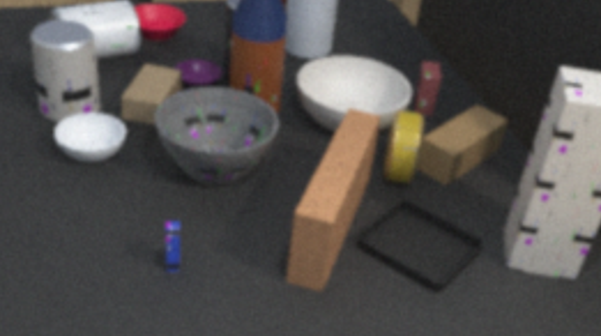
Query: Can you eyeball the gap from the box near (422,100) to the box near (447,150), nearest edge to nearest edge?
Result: 6.1 cm
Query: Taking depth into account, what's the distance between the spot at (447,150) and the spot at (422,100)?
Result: 16.2 cm
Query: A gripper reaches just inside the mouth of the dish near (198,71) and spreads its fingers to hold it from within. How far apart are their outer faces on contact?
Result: 6.1 cm
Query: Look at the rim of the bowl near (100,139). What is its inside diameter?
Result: 7.7 cm
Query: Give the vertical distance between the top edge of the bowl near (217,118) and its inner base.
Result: 6.8 cm
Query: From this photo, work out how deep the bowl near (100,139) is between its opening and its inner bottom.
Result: 2.7 cm
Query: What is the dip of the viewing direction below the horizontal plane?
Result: 35 degrees
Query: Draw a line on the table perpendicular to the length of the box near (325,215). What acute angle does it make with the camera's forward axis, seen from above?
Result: 73 degrees
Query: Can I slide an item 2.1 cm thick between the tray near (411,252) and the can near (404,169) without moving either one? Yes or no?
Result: yes
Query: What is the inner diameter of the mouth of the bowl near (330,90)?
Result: 14.5 cm
